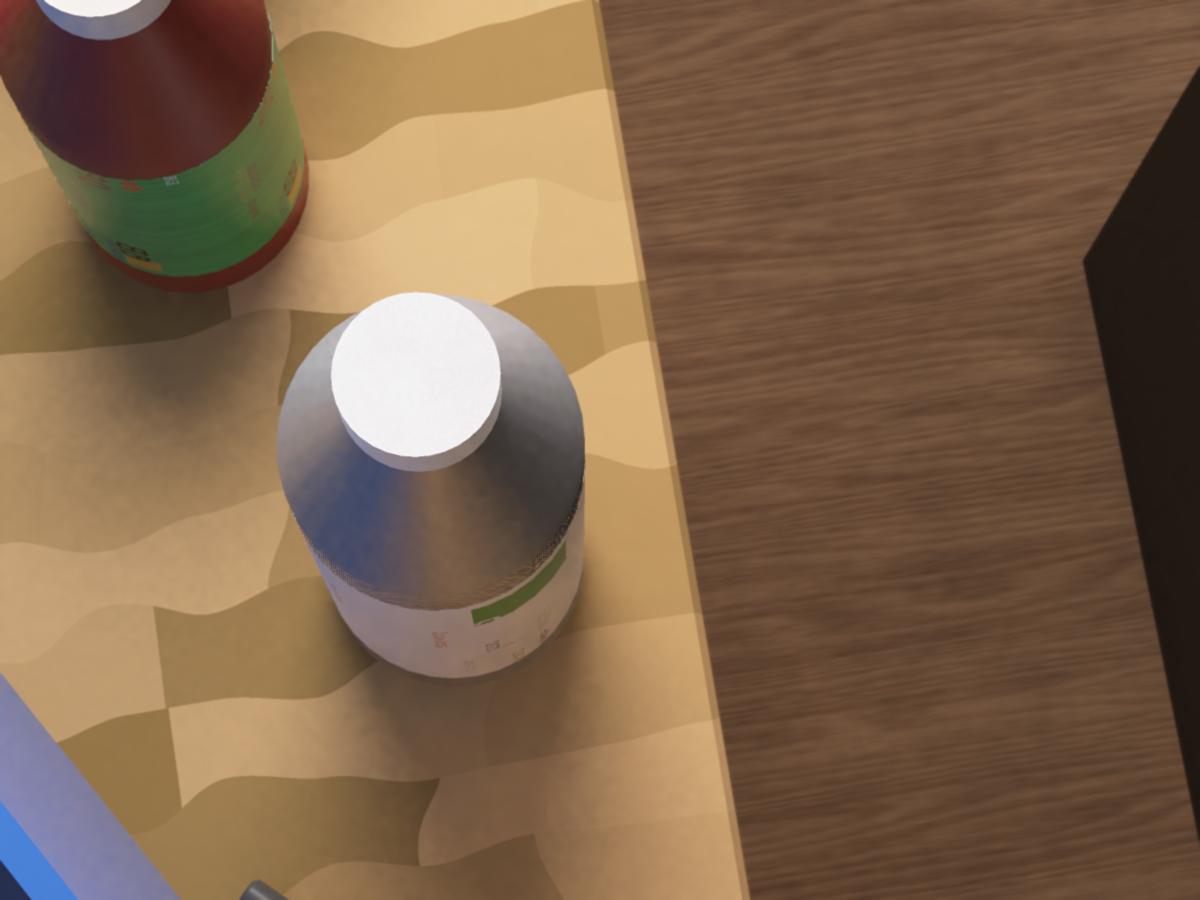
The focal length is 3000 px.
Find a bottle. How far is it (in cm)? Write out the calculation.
Position in the image: (439, 484)
Edge pixels: (284, 490), (584, 490)
Apparent size = 584 - 284 = 300 px
Real size ≈ 5.8 cm
Distance from the camera = focal length × real size / apparent size = 3000 × 5.8 / 300 = 58.0 cm
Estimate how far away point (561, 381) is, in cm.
58.7
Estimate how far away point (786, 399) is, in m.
1.64
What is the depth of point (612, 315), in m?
0.73
